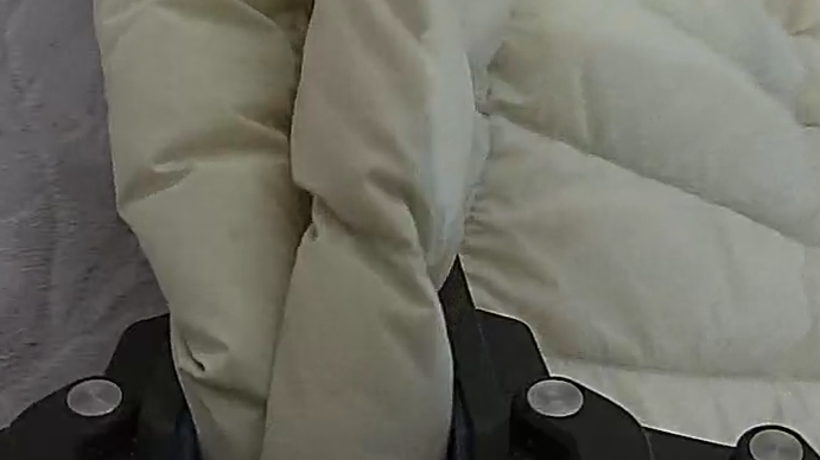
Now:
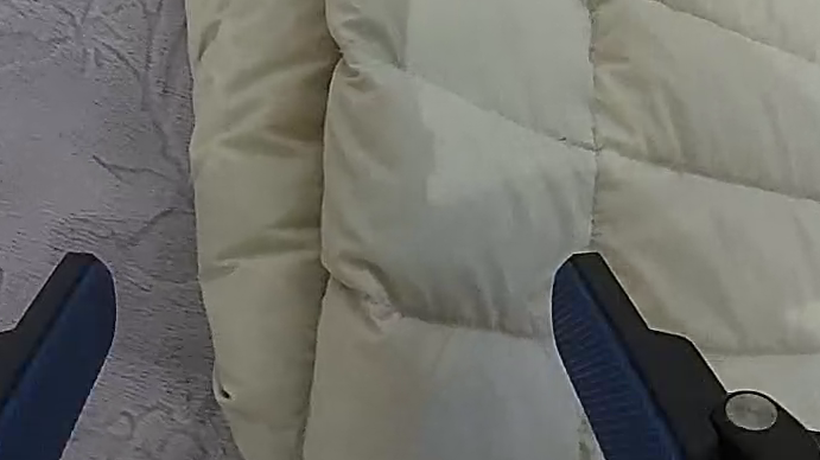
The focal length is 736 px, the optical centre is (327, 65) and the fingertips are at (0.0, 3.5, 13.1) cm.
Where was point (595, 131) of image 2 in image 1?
[489, 92]
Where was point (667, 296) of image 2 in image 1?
[565, 290]
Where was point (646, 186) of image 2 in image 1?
[543, 162]
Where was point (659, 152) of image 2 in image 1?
[562, 127]
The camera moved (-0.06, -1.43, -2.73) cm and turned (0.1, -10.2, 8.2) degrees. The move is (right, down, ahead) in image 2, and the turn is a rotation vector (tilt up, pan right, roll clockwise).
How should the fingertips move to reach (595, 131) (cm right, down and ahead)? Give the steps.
Same point in image 1: (489, 92)
Lens distortion: too large to triangulate
Estimated depth ≈ 17.2 cm
Right of the camera ≈ 6.6 cm
Down from the camera ≈ 1.6 cm
From the fingertips = (right, down, depth) − fingertips = (6.6, 1.6, 17.2) − (0.0, 3.5, 13.1) = (6.6, -1.9, 4.1) cm
Between the fingers? no
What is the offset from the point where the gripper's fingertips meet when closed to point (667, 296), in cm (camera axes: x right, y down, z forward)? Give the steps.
Same point in image 1: (565, 290)
Lens distortion: too large to triangulate
Estimated depth ≈ 17.0 cm
Right of the camera ≈ 8.9 cm
Down from the camera ≈ 6.0 cm
From the fingertips = (right, down, depth) − fingertips = (8.9, 6.0, 17.0) − (0.0, 3.5, 13.1) = (8.9, 2.5, 3.9) cm
Between the fingers? no
